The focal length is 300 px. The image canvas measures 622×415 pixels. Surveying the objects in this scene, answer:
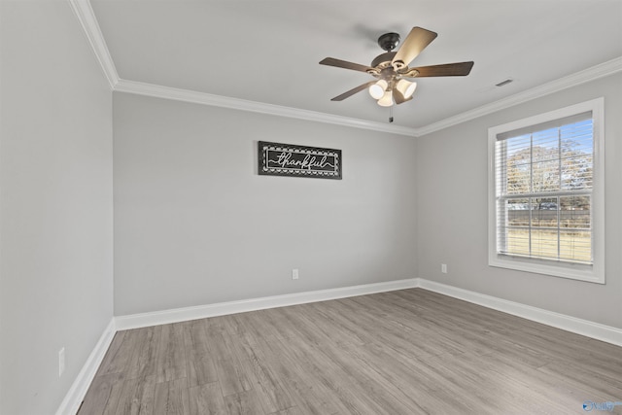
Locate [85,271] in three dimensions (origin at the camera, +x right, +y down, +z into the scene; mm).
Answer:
(-1586, 450, 2117)

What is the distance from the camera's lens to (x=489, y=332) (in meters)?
3.01

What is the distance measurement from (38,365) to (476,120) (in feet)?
15.6

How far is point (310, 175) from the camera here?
13.5 feet

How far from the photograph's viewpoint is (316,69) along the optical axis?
288 centimetres

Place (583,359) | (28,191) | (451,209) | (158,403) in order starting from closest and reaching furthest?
1. (28,191)
2. (158,403)
3. (583,359)
4. (451,209)

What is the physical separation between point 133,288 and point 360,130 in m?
3.54

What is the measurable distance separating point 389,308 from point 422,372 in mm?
1521

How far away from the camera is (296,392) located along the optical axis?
2.03 meters

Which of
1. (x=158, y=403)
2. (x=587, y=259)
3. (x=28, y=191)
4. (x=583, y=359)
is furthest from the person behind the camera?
(x=587, y=259)

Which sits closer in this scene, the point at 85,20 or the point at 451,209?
the point at 85,20

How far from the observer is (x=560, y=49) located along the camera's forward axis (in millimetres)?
2529

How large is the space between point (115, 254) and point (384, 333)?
112 inches

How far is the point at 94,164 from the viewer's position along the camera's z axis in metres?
2.42

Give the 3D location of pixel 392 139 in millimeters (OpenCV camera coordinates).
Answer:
(1284, -1077, 4773)

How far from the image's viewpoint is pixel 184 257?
338cm

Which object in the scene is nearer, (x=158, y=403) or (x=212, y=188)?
(x=158, y=403)

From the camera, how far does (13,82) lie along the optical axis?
1.23m

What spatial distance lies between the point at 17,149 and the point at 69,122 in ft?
2.31

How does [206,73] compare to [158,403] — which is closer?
[158,403]

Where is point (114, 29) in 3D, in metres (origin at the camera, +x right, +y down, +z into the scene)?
(-1.47, -1.33, 2.25)

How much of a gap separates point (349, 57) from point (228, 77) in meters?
1.23

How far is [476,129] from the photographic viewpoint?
13.2 feet
